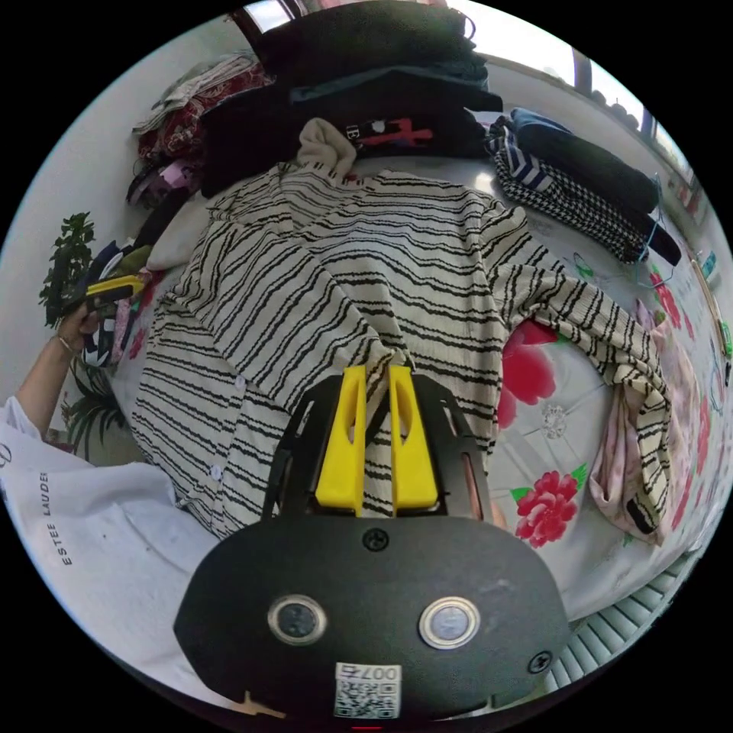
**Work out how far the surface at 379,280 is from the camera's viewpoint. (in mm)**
The surface at 379,280 sits about 207 mm away.

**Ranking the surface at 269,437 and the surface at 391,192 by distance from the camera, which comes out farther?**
I think the surface at 391,192.

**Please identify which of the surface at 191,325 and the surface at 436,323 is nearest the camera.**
The surface at 436,323 is nearer the lens.

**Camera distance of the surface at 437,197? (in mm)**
I'd estimate 264 mm.

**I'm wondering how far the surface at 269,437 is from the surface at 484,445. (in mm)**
Close to 217 mm.

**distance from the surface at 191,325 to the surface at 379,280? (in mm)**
I'd say 324 mm.

